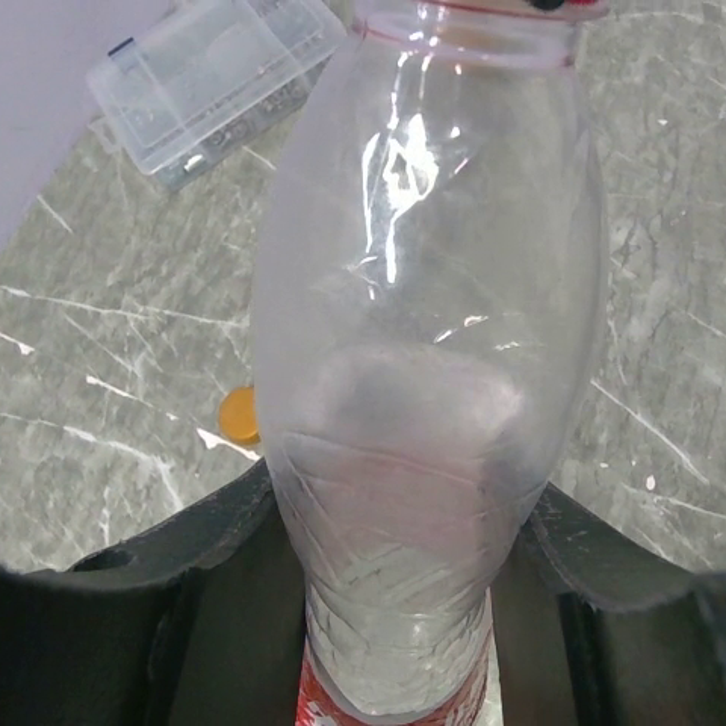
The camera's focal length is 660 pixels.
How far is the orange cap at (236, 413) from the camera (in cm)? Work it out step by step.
Real size ≈ 4.0 cm
Opposite edges: (234, 390), (240, 447)
Size in pixels = √((240 - 234)² + (447 - 390)²) = 57 px
Depth = focal length · real size / size in pixels = 660 · 4.0 / 57 = 46.3 cm
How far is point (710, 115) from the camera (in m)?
0.47
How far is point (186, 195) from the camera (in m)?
0.55
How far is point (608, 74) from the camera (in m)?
0.50
